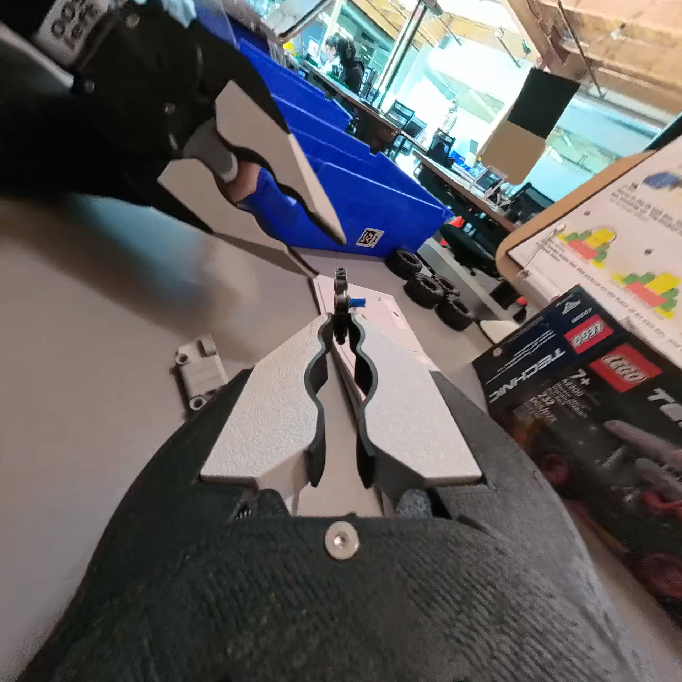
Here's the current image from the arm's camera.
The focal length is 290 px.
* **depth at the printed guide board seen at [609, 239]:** 36.0cm
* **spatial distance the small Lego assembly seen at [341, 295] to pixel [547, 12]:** 785.9cm
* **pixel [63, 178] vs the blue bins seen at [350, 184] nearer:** Pixel [63, 178]
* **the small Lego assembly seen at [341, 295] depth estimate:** 16.3cm
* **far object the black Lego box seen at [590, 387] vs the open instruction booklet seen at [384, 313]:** The open instruction booklet
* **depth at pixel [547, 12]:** 473.0cm
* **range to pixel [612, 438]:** 23.8cm
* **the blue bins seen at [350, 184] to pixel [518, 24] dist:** 733.2cm
